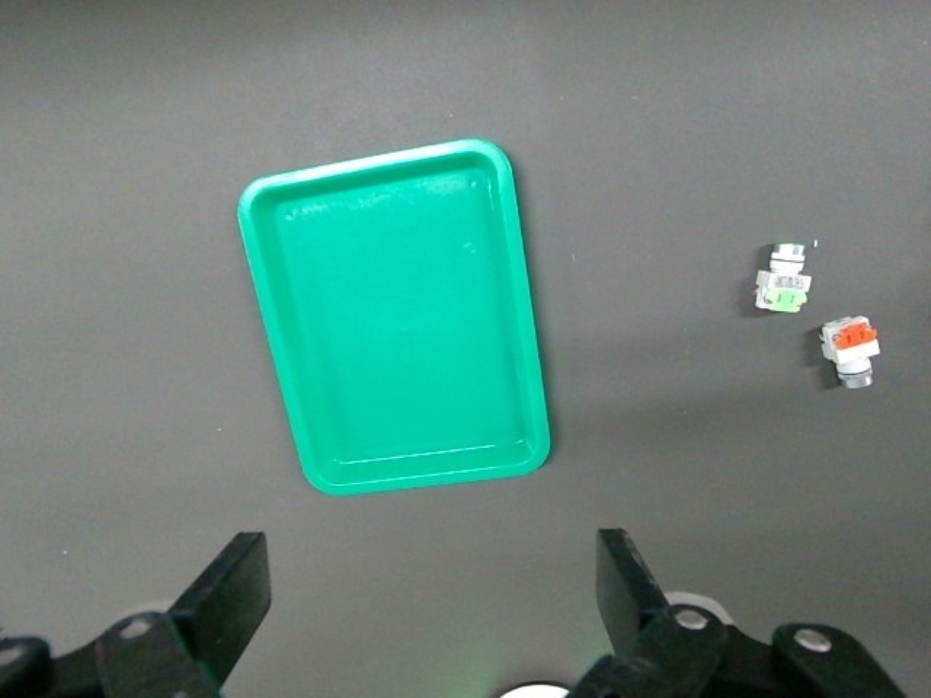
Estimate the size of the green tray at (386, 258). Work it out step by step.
Physical span ~ 33.2 cm
Edge pixels: (369, 158), (427, 484)
Span in pixels = sqrt((427 - 369)**2 + (484 - 158)**2) = 331 px
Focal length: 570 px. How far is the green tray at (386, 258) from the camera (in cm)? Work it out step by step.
Depth = focal length * physical span / span in pixels = 570 * 33.2 / 331 = 57.2 cm
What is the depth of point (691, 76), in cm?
49.9
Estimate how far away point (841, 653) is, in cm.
9.3
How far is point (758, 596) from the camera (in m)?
0.63
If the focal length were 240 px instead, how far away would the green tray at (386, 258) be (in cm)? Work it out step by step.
Depth = focal length * physical span / span in pixels = 240 * 33.2 / 331 = 24.1 cm
